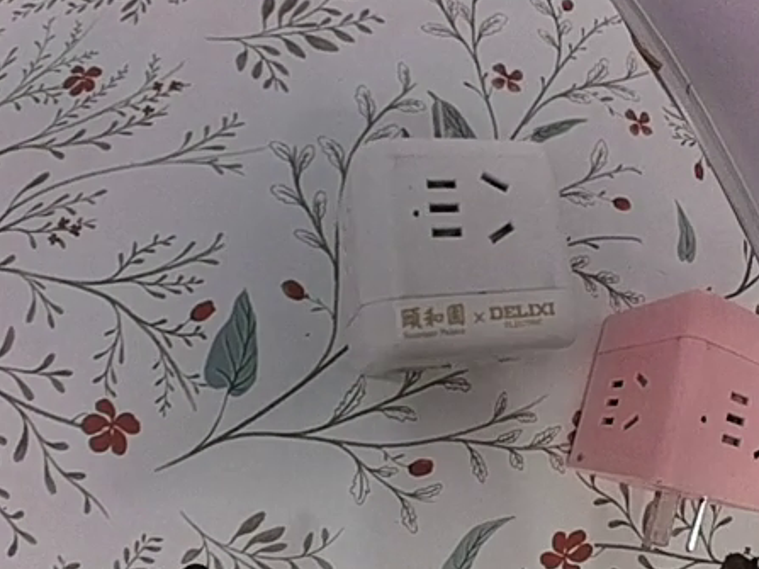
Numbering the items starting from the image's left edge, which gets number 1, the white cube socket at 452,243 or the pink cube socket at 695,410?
The white cube socket.
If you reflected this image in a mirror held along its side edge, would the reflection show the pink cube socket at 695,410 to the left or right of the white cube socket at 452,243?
Left.
